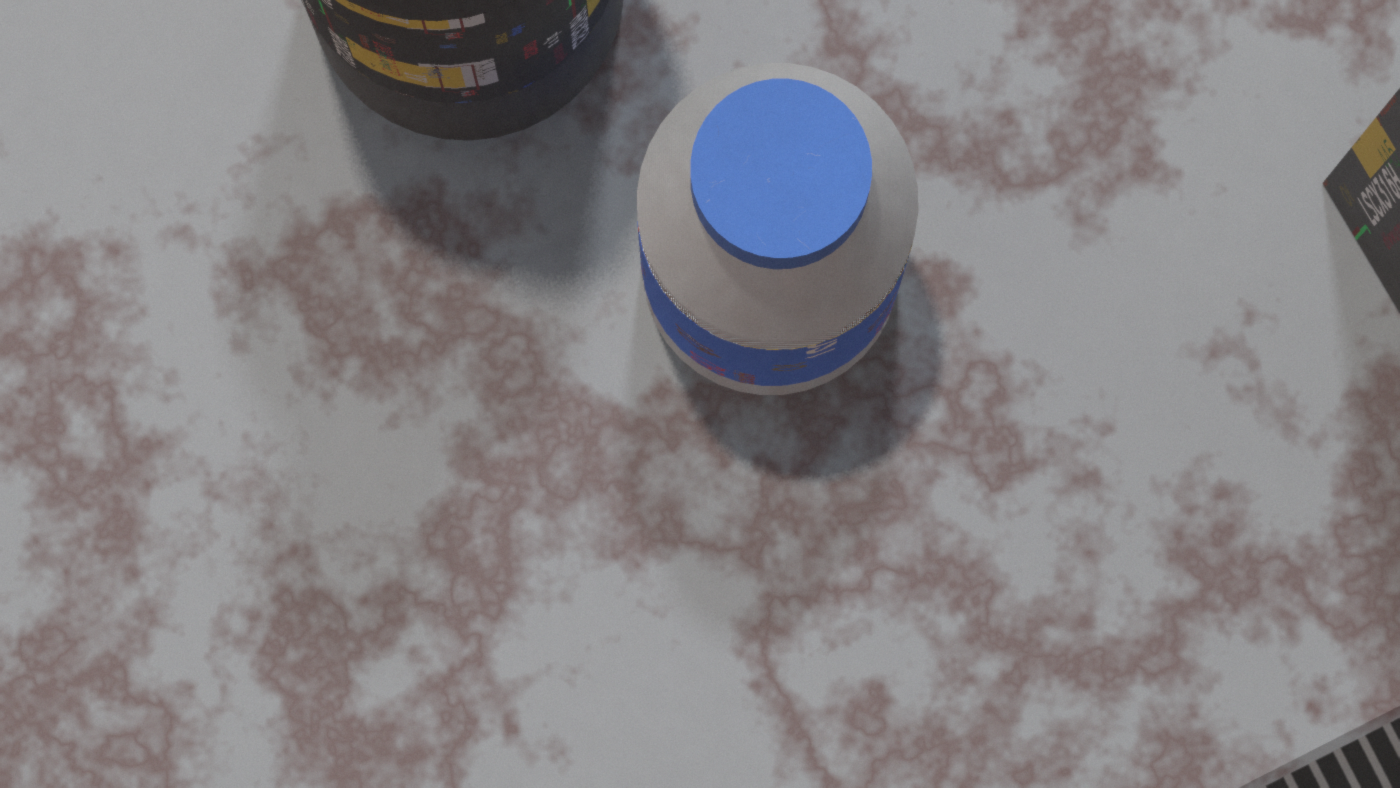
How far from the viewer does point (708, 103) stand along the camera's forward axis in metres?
0.799

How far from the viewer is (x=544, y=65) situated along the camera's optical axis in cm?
83.8

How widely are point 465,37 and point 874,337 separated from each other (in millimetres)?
120

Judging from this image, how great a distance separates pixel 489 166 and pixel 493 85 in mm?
52

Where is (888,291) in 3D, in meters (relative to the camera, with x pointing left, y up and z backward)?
(-0.033, 0.018, -0.812)

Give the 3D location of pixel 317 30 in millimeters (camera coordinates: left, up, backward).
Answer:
(69, 66, -851)

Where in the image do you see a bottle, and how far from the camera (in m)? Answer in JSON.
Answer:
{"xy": [774, 226], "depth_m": 0.771}

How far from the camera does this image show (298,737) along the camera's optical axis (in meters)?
0.874

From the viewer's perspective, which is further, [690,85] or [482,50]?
[690,85]

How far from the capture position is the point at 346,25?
2.627 feet

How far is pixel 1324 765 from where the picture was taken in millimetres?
1583

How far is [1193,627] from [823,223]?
14.6cm

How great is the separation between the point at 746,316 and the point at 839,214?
0.035 metres

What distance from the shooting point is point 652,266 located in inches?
31.75

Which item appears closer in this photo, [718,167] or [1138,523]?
[718,167]

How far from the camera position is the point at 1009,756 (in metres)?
0.874

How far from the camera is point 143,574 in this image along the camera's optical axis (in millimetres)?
877
